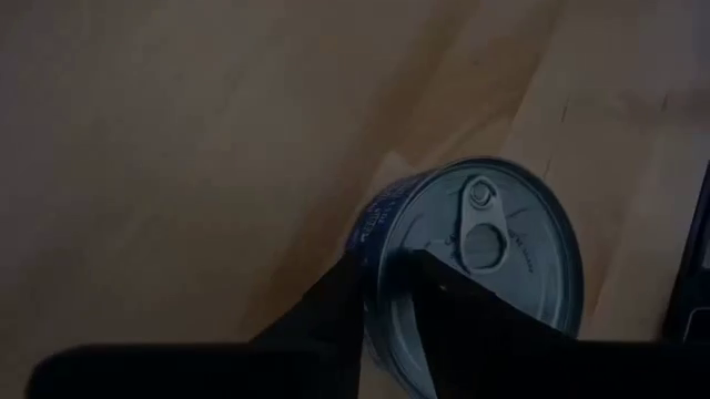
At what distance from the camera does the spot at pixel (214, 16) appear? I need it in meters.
0.115 m

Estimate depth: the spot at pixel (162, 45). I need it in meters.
0.109 m

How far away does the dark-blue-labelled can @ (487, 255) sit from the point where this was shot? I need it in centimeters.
11.2 cm

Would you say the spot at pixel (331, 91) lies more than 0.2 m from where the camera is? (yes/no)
no

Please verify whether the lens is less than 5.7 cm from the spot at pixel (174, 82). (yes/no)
no

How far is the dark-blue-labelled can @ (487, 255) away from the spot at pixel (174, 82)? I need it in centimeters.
11.1 cm

